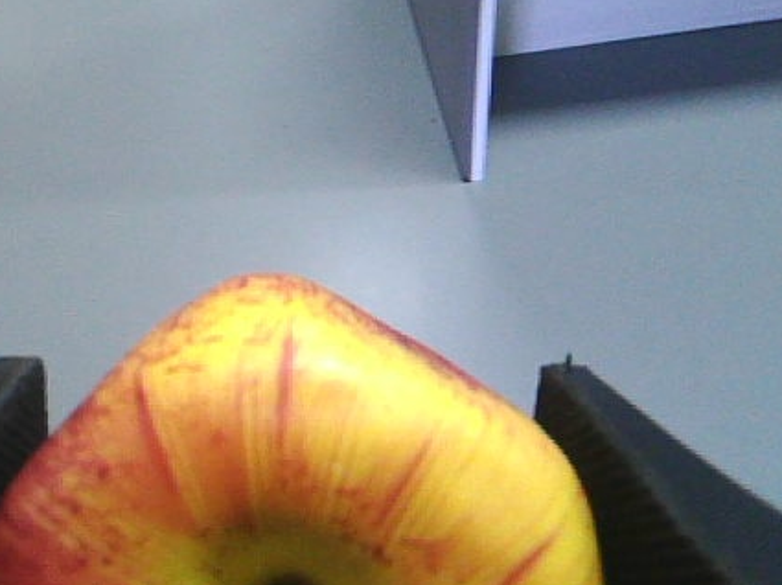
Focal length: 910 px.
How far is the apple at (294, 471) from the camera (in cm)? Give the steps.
Real size ≈ 5.7 cm
Edge pixels: (23, 471), (573, 471)
Size in pixels = 573 - 23 = 550 px
Distance from the camera = focal length * real size / size in pixels = 910 * 5.7 / 550 = 9.4 cm
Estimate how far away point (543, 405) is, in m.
0.11
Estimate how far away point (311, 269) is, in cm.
148.7
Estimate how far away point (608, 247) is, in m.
1.45
